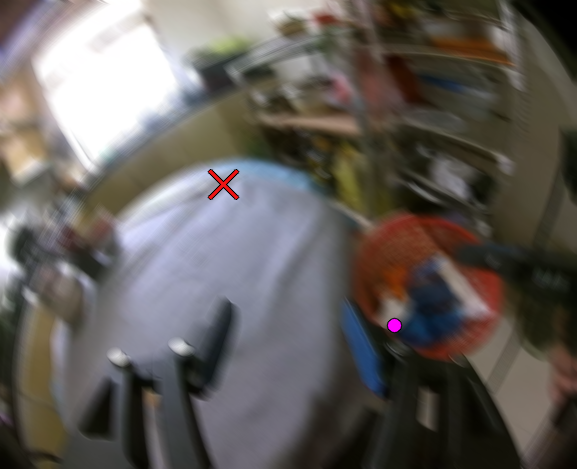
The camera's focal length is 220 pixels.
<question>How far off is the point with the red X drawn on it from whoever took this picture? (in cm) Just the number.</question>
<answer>50.5</answer>
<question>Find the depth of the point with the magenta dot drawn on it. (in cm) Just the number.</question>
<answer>29.9</answer>
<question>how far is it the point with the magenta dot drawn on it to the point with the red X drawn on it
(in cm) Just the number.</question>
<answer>46.9</answer>
